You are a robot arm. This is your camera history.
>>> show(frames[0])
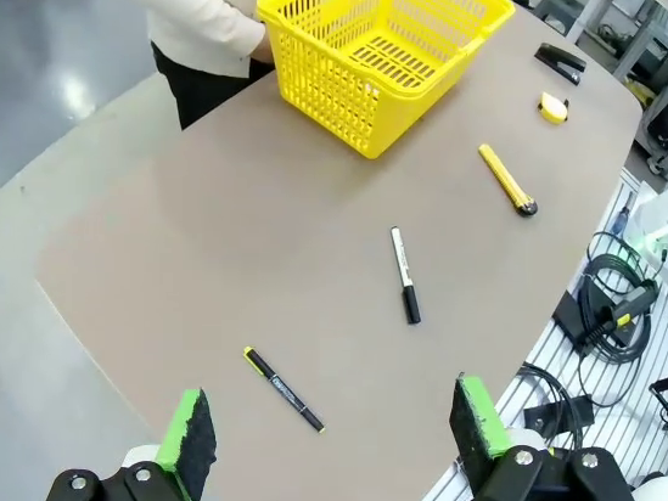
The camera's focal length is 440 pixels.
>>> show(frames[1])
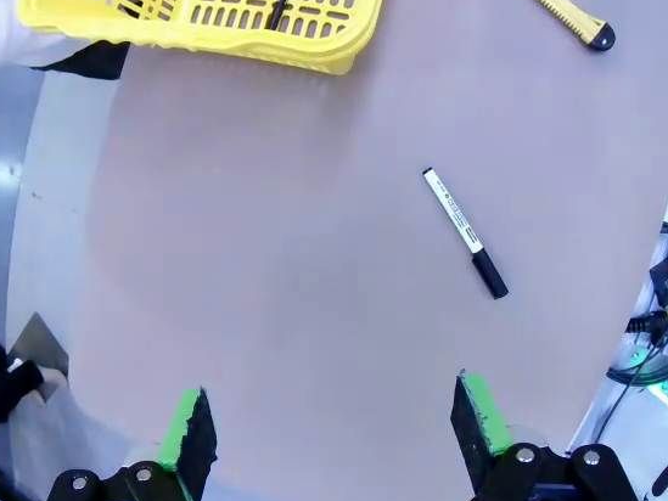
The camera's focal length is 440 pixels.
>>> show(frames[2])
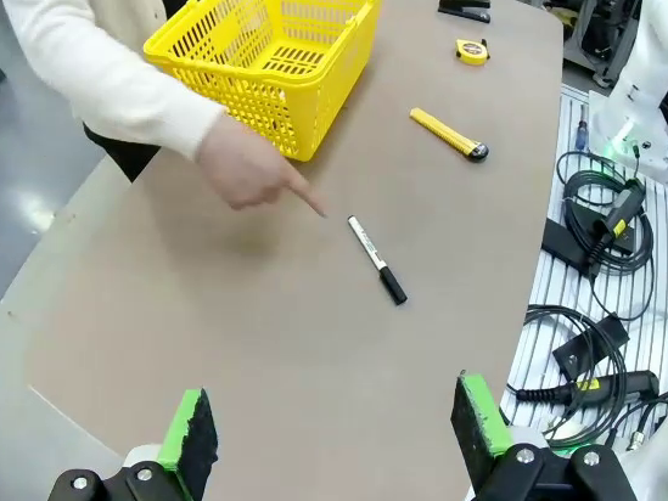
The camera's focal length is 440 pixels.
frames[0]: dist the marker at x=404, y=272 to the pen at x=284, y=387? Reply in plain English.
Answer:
The pen at x=284, y=387 lies at a distance from the marker at x=404, y=272 of about 0.217 metres.
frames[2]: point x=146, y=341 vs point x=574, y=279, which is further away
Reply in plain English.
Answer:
Given point x=146, y=341 and point x=574, y=279, the farther one from the lens is point x=574, y=279.
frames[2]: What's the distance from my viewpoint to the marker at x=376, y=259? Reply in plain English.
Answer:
Measured from the camera, the marker at x=376, y=259 is 0.556 metres away.
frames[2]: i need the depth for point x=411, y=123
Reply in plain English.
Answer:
Measured from the camera, point x=411, y=123 is 0.681 metres away.
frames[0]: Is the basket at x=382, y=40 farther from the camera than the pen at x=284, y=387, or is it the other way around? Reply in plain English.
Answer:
Given the basket at x=382, y=40 and the pen at x=284, y=387, the farther one from the lens is the basket.
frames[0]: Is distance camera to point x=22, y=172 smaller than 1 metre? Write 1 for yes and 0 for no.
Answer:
0
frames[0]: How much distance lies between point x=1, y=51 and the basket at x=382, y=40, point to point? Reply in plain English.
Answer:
Going straight from point x=1, y=51 to the basket at x=382, y=40 covers 2.355 metres.
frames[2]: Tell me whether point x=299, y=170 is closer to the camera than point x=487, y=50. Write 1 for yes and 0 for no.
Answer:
1
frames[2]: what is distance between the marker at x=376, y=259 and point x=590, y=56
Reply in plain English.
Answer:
The marker at x=376, y=259 and point x=590, y=56 are 2.345 metres apart.
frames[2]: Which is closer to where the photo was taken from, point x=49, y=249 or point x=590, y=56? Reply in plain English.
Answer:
Of point x=49, y=249 and point x=590, y=56, the shallower in depth is point x=49, y=249.
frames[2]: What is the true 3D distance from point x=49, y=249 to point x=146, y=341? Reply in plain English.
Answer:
From point x=49, y=249 to point x=146, y=341 it is 1.448 metres.
